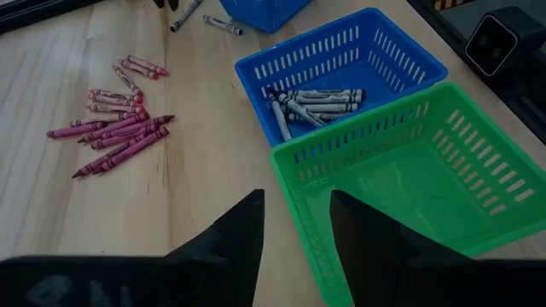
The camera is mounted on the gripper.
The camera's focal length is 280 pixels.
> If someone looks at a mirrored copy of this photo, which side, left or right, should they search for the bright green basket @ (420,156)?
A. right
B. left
B. left
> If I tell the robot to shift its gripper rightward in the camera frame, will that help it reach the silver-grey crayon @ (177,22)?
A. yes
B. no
B. no
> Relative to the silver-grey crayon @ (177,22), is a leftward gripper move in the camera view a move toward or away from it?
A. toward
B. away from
A. toward
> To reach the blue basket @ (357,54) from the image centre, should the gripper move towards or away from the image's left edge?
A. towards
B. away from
B. away from
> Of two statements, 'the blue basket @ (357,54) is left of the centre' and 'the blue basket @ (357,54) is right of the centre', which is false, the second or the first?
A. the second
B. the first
B. the first
